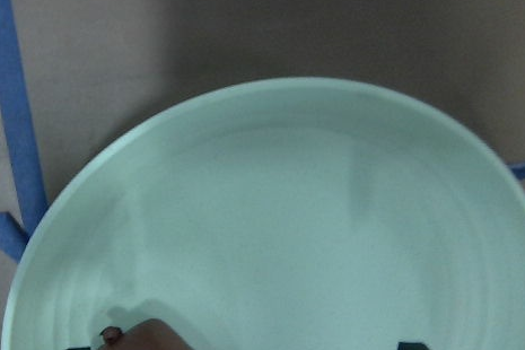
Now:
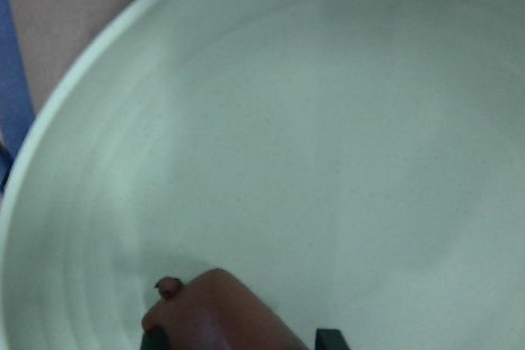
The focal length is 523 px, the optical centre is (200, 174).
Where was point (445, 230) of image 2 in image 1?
[351, 289]
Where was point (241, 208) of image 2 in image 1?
[199, 274]
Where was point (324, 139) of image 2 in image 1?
[259, 223]
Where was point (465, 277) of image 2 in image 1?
[369, 325]
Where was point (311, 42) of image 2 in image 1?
[248, 156]
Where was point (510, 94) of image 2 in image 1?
[390, 191]
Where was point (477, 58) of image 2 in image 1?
[364, 167]
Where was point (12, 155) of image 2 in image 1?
[29, 235]
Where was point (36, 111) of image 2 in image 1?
[49, 203]
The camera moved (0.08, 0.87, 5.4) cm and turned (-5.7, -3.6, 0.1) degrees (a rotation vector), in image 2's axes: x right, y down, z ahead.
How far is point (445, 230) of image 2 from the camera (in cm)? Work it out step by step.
Same point in image 1: (351, 289)
Lens distortion: small
Without the rotation = (351, 289) rotated by (5.7, 3.6, -0.1) degrees = (385, 237)
Parallax in x = 385 - 445 = -60 px
Pixels from centre = 385 - 200 = 185 px
Depth = (focal length · move right - pixels from centre · move ahead) / parallax = (523 · 0.08 - 185 · 5.4) / (-60) = (41.84 - 999) / (-60) = -957.16 / (-60) = 16.0 cm
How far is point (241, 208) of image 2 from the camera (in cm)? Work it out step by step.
Same point in image 1: (199, 274)
Lens distortion: small
Without the rotation = (199, 274) rotated by (5.7, 3.6, -0.1) degrees = (232, 221)
Parallax in y = 221 - 208 = 13 px
Pixels from centre = 221 - 174 = 47 px
Depth = (focal length · move down - pixels from centre · move ahead) / parallax = (523 · 0.87 - 47 · 5.4) / 13 = (455.01 - 253.8) / 13 = 201.21 / 13 = 15.5 cm
